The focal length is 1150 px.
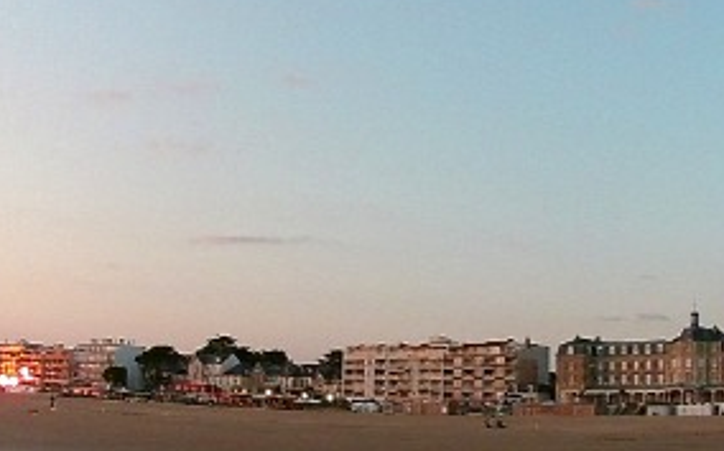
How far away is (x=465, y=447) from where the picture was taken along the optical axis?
41.5 m

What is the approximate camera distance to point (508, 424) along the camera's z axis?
69376 mm

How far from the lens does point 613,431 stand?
5297 cm

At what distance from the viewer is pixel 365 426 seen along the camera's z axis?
6608cm

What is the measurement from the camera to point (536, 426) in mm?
64316

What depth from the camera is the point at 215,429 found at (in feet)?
203

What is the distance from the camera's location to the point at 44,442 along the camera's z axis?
45616mm

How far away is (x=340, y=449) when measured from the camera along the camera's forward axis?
40594 mm
